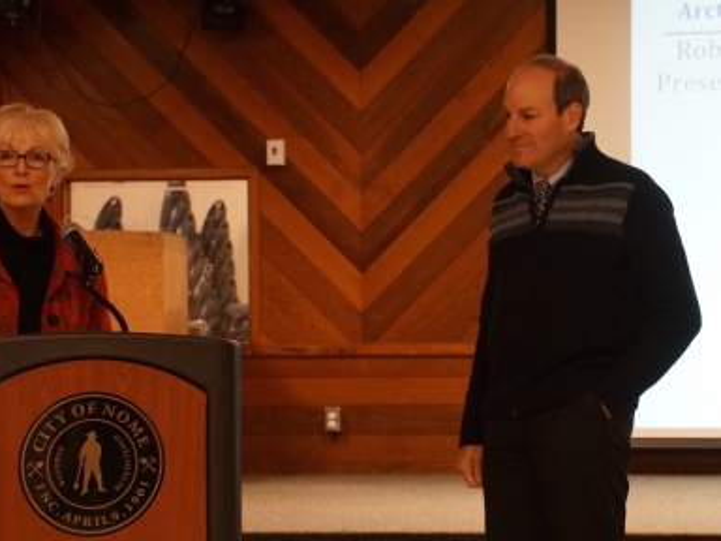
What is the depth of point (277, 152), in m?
7.469
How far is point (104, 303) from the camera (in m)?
3.499
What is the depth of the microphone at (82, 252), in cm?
356.3
